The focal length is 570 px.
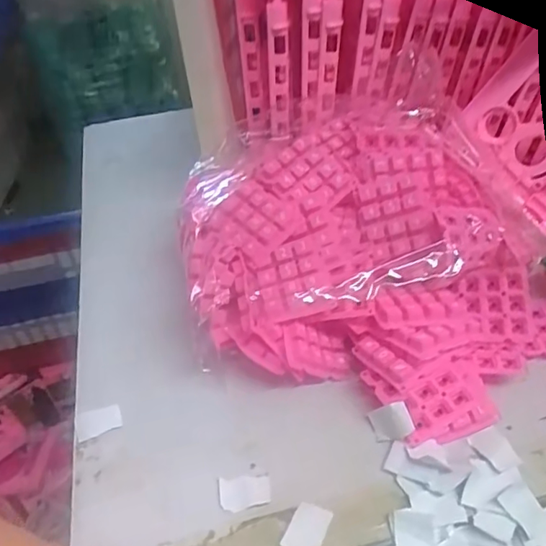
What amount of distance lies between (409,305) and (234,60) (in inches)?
11.69

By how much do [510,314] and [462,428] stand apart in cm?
9.0

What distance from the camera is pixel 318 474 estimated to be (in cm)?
33.9

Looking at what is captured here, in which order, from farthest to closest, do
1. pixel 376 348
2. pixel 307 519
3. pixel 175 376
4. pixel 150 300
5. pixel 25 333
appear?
pixel 25 333 → pixel 150 300 → pixel 175 376 → pixel 376 348 → pixel 307 519

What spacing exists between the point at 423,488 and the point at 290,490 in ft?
0.25

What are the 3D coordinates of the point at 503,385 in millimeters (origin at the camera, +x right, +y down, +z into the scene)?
(155, 76, 382)

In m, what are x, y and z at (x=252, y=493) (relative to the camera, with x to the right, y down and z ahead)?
(-0.012, 0.129, 0.332)

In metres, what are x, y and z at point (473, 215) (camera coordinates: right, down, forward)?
(0.138, -0.039, 0.390)

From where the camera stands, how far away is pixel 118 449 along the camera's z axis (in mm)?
366

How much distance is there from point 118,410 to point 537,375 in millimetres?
286

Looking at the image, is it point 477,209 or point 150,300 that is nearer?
point 477,209

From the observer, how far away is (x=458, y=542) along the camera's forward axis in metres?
0.30

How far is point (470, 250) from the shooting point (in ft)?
1.24

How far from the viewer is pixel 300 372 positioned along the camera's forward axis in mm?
370

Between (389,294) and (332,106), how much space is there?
196mm

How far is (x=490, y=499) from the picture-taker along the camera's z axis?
0.32 metres

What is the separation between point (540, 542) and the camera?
310 mm

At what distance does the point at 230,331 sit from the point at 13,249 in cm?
79.1

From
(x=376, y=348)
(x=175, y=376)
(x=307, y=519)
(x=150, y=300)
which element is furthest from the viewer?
(x=150, y=300)

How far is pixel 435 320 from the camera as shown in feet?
1.19

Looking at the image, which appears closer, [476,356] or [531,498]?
[531,498]

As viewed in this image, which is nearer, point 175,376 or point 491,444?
point 491,444

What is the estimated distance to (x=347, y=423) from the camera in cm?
36.7
